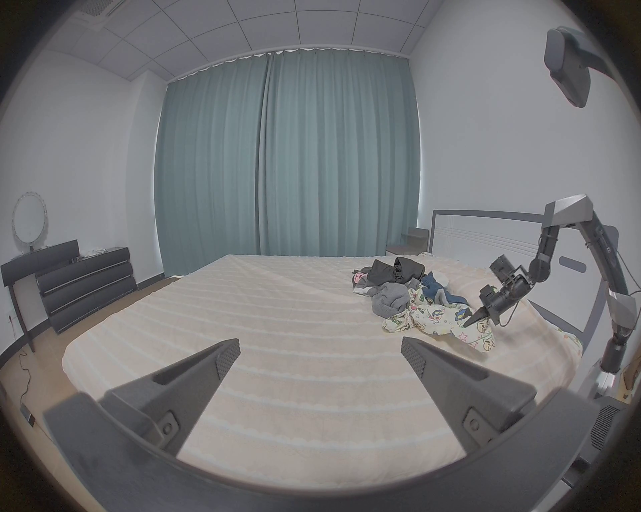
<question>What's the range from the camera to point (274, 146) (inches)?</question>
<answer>61.5 inches</answer>
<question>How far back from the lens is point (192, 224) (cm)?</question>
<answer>179.0 centimetres</answer>
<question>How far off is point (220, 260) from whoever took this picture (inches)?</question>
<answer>54.4 inches</answer>
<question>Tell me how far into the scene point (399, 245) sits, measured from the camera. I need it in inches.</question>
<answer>73.5 inches</answer>
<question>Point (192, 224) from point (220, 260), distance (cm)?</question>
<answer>90.8 centimetres</answer>
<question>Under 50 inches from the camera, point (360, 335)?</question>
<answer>yes</answer>
